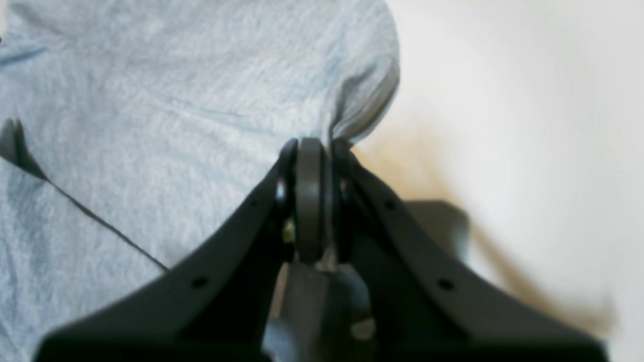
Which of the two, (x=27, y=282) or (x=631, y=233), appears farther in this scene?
(x=27, y=282)

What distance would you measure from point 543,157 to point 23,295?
0.889 feet

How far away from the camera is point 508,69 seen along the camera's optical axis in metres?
0.10

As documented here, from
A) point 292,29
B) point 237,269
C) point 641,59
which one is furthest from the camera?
point 292,29

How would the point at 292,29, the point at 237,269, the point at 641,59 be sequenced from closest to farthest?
the point at 237,269 < the point at 641,59 < the point at 292,29

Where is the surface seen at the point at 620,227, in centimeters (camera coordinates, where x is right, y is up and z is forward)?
(10.3, -1.6, 9.6)

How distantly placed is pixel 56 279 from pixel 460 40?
242mm

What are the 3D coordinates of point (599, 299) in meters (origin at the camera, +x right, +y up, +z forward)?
(0.098, -0.042, 0.098)

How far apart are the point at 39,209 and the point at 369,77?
0.647 ft

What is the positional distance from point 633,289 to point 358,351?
0.327 ft

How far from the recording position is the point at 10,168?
0.502 feet

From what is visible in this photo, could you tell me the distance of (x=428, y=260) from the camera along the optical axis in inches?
2.49

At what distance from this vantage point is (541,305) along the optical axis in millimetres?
104

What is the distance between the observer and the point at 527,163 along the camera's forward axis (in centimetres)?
10.3

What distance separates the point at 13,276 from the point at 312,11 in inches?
8.81

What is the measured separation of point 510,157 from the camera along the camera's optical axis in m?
0.10

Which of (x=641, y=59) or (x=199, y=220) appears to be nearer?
(x=641, y=59)

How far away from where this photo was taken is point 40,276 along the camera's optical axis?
16.5cm

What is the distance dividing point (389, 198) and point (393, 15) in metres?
0.08

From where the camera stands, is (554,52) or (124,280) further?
(124,280)

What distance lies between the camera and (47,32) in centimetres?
16.2

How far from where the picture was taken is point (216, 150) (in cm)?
13.5

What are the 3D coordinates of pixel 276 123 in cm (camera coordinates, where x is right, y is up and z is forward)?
(-2.0, 2.6, 12.8)
